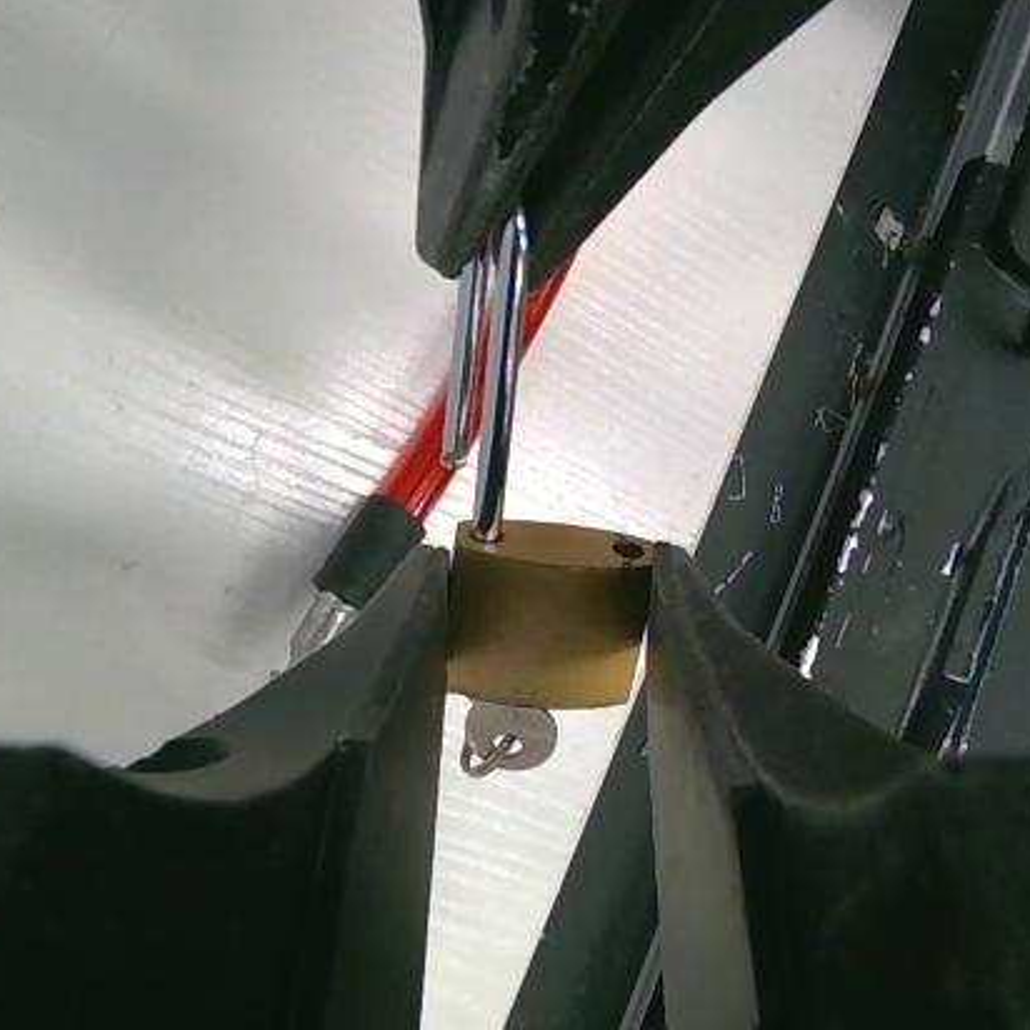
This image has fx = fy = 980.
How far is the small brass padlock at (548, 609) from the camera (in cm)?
14.2
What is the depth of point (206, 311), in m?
0.23
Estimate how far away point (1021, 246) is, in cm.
30.9
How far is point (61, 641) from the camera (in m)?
0.22
